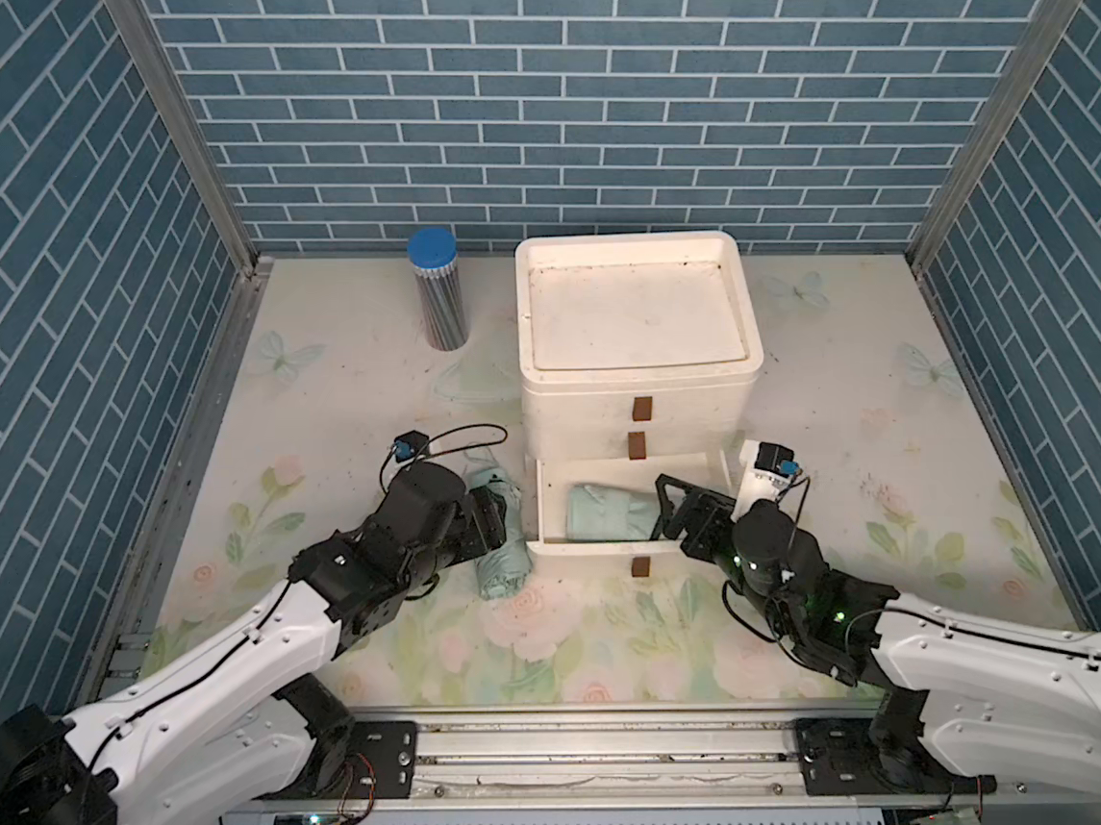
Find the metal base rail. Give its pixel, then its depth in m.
(466, 762), 0.767 m
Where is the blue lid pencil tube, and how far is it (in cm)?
(432, 252), 96.1 cm
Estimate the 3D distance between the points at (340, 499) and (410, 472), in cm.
36.6
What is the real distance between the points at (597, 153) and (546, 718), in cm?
77.8
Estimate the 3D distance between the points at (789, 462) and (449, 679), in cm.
45.7
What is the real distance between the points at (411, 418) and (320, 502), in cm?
16.8
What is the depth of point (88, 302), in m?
0.853
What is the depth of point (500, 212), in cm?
120.1
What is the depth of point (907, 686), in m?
0.590
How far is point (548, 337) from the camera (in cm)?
81.8
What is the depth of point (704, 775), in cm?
74.8
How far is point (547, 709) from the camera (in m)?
0.803
